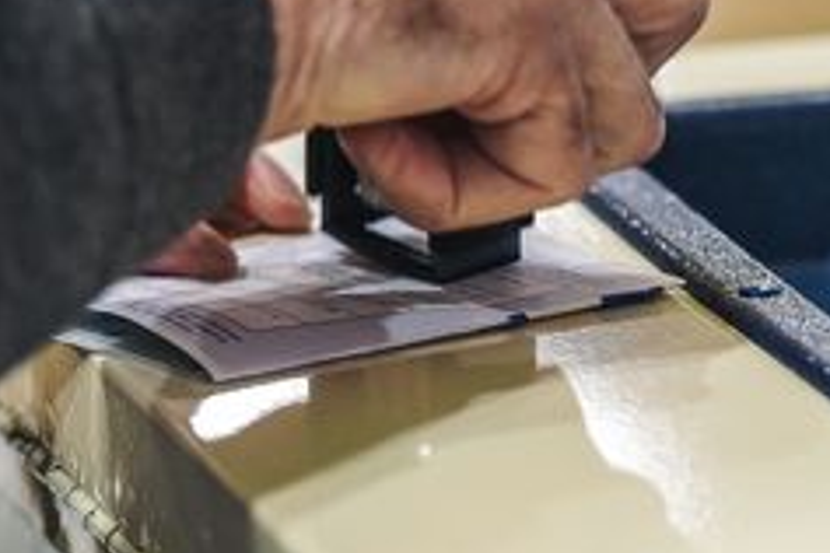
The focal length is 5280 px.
depth from camera for the black plastic object at (379, 222)
=> 1.182 metres
